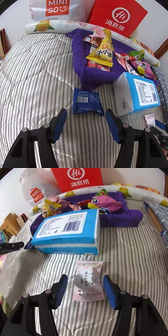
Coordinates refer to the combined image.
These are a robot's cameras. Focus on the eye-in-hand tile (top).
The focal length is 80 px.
**Question:** Which one's further back, the rolled fruit-print mat near (61, 25) or the blue snack packet near (86, 101)?
**Answer:** rolled fruit-print mat

**Question:** Can you tell how far the purple towel near (79, 62) is from the camera (m)? Number only.
**Answer:** 0.153

**Question:** Could you tell me how far apart the purple towel near (79, 62) and the blue snack packet near (86, 101) really are (m)? Number only.
**Answer:** 0.078

**Question:** For this image, determine the depth of the spot at pixel (128, 126). In m, please. Number only.
**Answer:** 0.066

